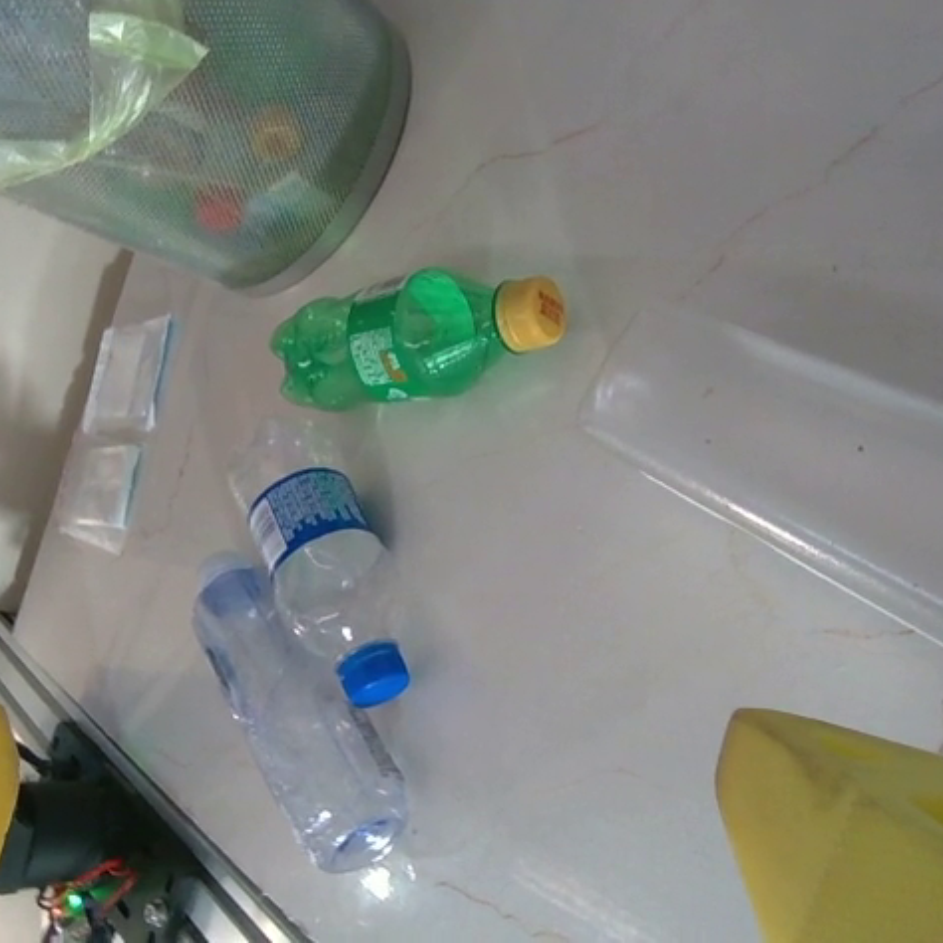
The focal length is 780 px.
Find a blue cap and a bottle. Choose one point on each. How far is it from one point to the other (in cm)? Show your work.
Blue cap: pixel (371, 673), depth ≈ 34.3 cm
Bottle: pixel (331, 774), depth ≈ 34.1 cm
Difference in the image plane ≈ 4.7 cm
Depth difference = 34.3 - 34.1 = 0.2 cm
Straight-line distance = √(difference in the image plane² + depth difference²) = √(4.7² + 0.2²) = 4.7 cm
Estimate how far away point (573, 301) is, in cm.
36.1
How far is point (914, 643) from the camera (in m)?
0.239
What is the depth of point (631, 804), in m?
0.286
